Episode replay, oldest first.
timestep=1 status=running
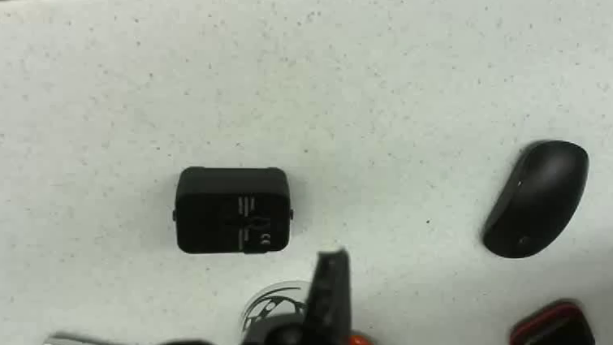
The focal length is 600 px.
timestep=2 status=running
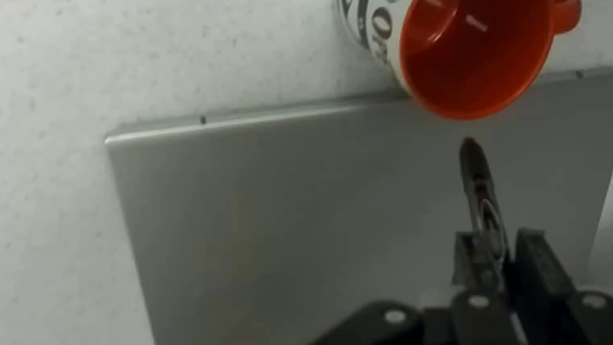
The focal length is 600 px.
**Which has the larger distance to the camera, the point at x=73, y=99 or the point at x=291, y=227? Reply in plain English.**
Given the point at x=73, y=99 and the point at x=291, y=227, the farther one from the lens is the point at x=291, y=227.

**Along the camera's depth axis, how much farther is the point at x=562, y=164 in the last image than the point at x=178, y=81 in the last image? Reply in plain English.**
The additional distance from the camera to the point at x=562, y=164 in the last image, beyond the point at x=178, y=81 in the last image, is 8.1 cm.

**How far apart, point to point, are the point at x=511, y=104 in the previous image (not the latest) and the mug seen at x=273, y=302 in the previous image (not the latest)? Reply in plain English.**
In the real scene, the point at x=511, y=104 in the previous image (not the latest) and the mug seen at x=273, y=302 in the previous image (not the latest) are separated by 24.0 cm, point to point.

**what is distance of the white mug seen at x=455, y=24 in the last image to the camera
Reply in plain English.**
The depth of the white mug seen at x=455, y=24 in the last image is 33.4 cm.

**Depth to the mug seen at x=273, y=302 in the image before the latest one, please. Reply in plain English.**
Judging by eye, the mug seen at x=273, y=302 in the image before the latest one is 47.0 cm from the camera.

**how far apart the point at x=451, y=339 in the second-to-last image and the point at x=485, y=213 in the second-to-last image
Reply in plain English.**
Straight-line distance, the point at x=451, y=339 in the second-to-last image to the point at x=485, y=213 in the second-to-last image: 13.3 cm.

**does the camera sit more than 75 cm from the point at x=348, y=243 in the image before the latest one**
nope

